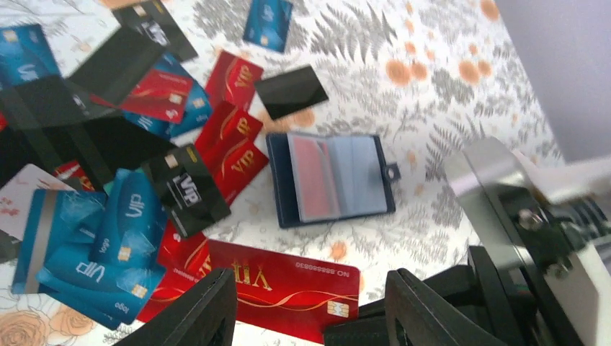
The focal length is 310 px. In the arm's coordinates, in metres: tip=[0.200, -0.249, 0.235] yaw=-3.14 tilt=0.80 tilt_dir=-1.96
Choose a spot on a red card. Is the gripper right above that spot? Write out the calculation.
Red card: at (288, 285)
Where the gripper would land: (258, 276)
Error right in the picture ≈ 0.014 m
Error up in the picture ≈ -0.004 m
Picture right, in the arm's axes = (cos(yaw), sin(yaw)) = (cos(-3.14), sin(-3.14)) = (-1.000, -0.002)
Picture up, in the arm's axes = (-sin(yaw), cos(yaw)) = (0.002, -1.000)
Move = error right × picture right + error up × picture up = 0.014 × (-1.000, -0.002) + (-0.004) × (0.002, -1.000) = (-0.014, 0.004) m
Goal = tip + move = (0.200, -0.249) + (-0.014, 0.004) = (0.186, -0.245) m
Distance to move = √((-0.014)² + 0.004²) = 0.015 m
Lined up (within 0.02 m)? 0.015 < 0.02, so yes
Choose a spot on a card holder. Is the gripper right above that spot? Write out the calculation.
Card holder: at (331, 176)
Where the gripper would land: (258, 276)
Error right in the picture ≈ 0.110 m
Error up in the picture ≈ 0.102 m
Picture right, in the arm's axes = (cos(yaw), sin(yaw)) = (cos(-3.14), sin(-3.14)) = (-1.000, -0.002)
Picture up, in the arm's axes = (-sin(yaw), cos(yaw)) = (0.002, -1.000)
Move = error right × picture right + error up × picture up = 0.110 × (-1.000, -0.002) + 0.102 × (0.002, -1.000) = (-0.110, -0.102) m
Goal = tip + move = (0.200, -0.249) + (-0.110, -0.102) = (0.090, -0.351) m
Distance to move = √((-0.110)² + (-0.102)²) = 0.150 m
Lined up (within 0.02 m)? 0.150 ≥ 0.02, so no
